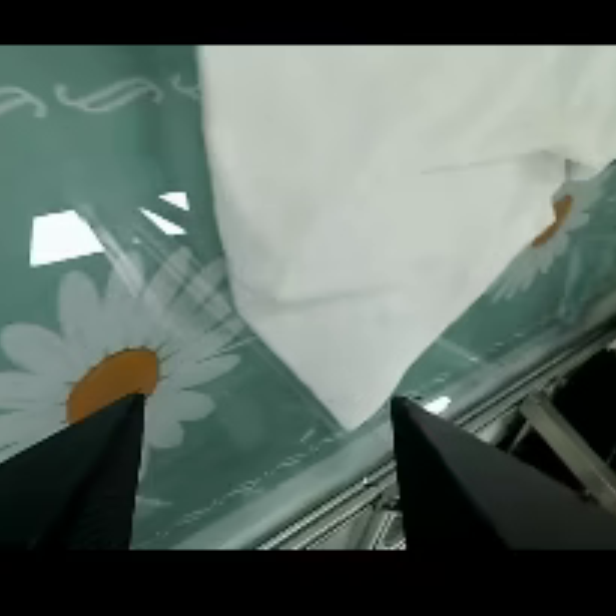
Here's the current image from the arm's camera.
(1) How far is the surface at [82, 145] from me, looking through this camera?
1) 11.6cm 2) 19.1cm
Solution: 2) 19.1cm
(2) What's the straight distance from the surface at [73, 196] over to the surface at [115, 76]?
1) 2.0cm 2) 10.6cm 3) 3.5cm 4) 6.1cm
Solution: 3) 3.5cm
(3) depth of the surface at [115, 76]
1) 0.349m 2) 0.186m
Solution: 2) 0.186m
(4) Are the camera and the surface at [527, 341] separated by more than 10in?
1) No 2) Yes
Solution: 2) Yes
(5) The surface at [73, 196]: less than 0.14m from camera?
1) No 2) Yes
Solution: 1) No
